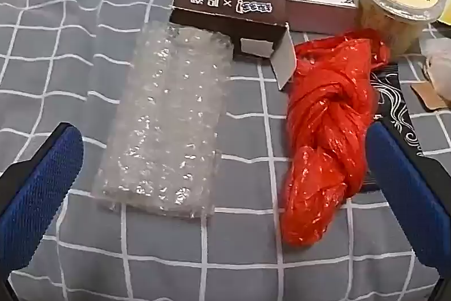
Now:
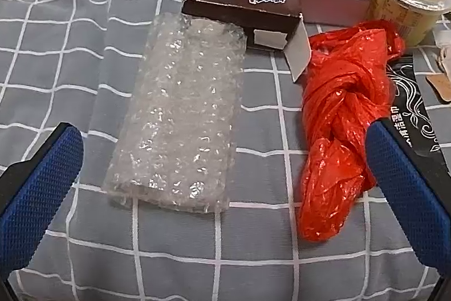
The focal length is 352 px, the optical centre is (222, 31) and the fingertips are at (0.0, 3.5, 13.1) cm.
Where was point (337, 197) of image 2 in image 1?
[320, 204]
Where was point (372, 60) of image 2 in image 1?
[355, 70]
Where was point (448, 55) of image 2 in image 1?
[434, 64]
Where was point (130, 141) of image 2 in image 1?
[118, 148]
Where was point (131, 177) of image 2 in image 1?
[119, 183]
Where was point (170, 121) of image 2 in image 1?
[157, 128]
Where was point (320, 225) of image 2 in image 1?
[303, 230]
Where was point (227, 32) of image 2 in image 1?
[214, 40]
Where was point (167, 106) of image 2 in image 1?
[154, 114]
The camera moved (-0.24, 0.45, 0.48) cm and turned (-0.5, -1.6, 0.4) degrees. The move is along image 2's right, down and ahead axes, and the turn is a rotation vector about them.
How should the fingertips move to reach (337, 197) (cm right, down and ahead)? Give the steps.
Same point in image 1: (320, 204)
Lens distortion: too large to triangulate
Estimated depth ≈ 16.3 cm
Right of the camera ≈ 6.1 cm
Down from the camera ≈ 8.7 cm
Offset = (right, down, depth) - fingertips = (6.1, 8.7, 16.3) - (0.0, 3.5, 13.1) = (6.1, 5.2, 3.2) cm
Between the fingers? no
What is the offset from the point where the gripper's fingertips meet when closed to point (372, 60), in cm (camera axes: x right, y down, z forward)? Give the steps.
Same point in image 1: (355, 70)
Lens distortion: too large to triangulate
Estimated depth ≈ 20.9 cm
Right of the camera ≈ 9.5 cm
Down from the camera ≈ 1.9 cm
Offset = (right, down, depth) - fingertips = (9.5, 1.9, 20.9) - (0.0, 3.5, 13.1) = (9.5, -1.6, 7.8) cm
Between the fingers? no
